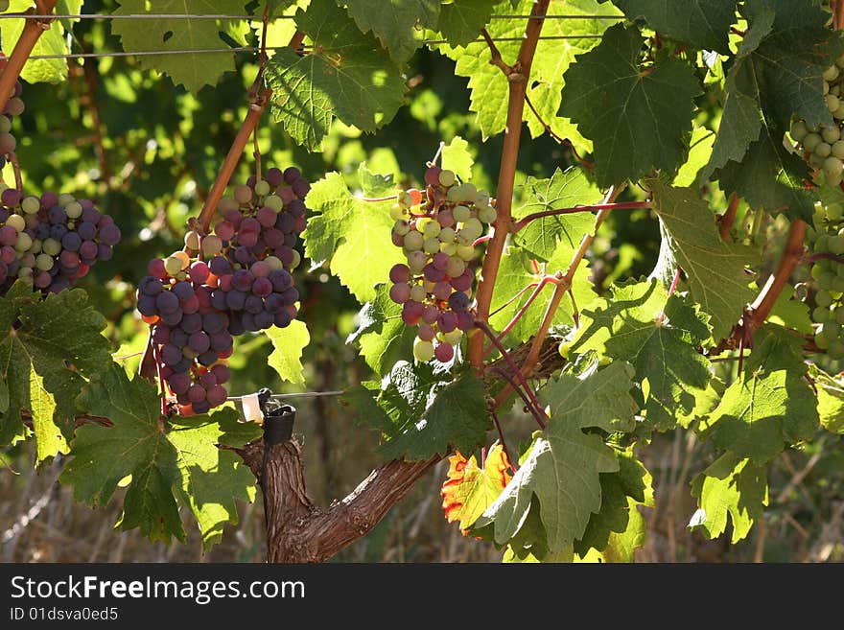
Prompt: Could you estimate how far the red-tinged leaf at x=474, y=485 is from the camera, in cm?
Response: 139.9cm

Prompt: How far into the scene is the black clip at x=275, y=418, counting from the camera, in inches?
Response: 52.9in

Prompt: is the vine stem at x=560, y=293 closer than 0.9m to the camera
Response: Nope

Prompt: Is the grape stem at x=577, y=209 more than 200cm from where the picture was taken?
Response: Nope

